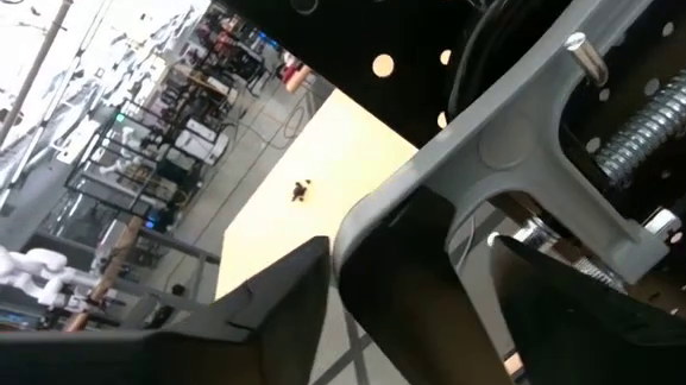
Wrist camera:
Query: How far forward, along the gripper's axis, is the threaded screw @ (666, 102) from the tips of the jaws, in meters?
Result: Looks like 0.008 meters.
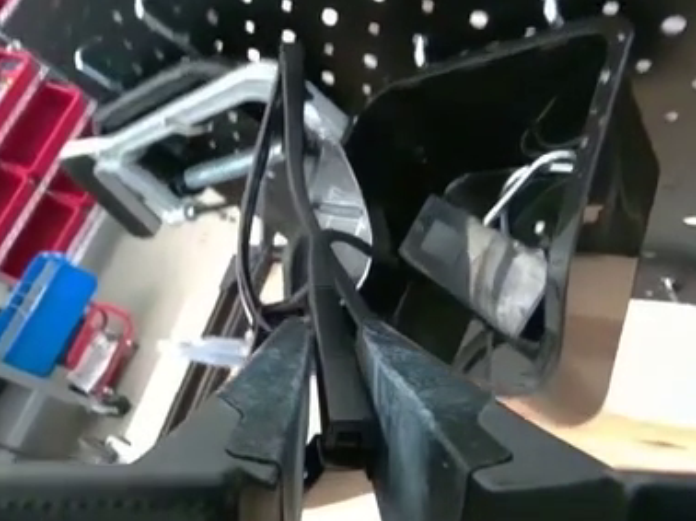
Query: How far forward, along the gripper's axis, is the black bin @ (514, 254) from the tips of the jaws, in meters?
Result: Looks like 0.079 meters.
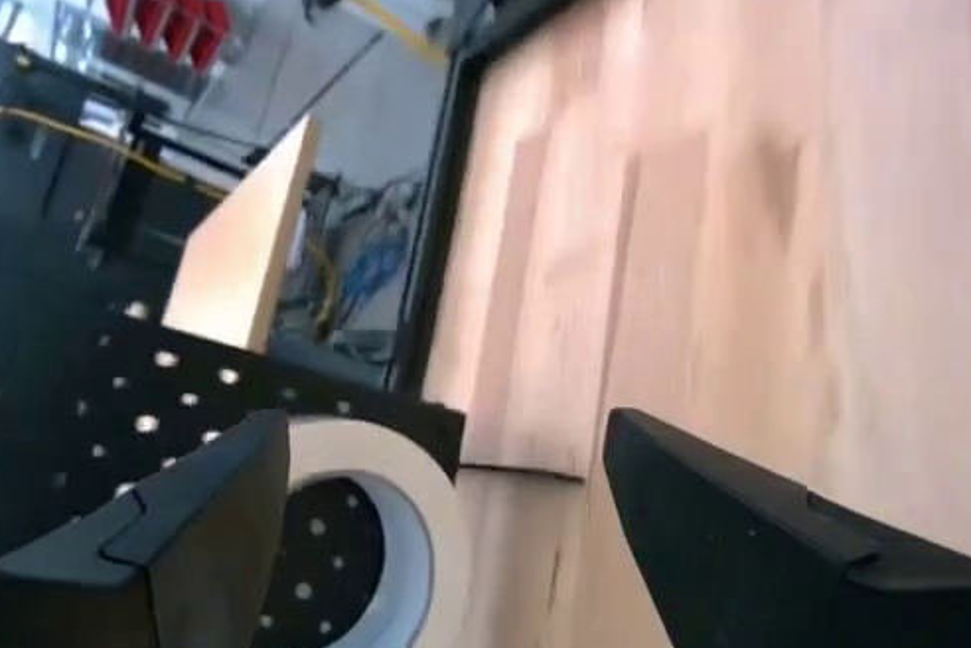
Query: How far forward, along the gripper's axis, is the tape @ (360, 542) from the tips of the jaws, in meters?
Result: Looks like 0.124 meters.
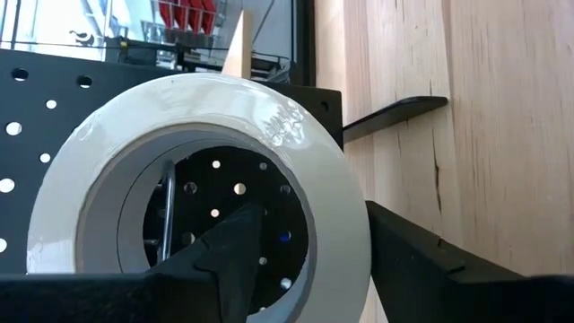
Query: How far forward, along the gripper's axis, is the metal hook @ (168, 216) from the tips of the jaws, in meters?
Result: Looks like 0.017 meters.
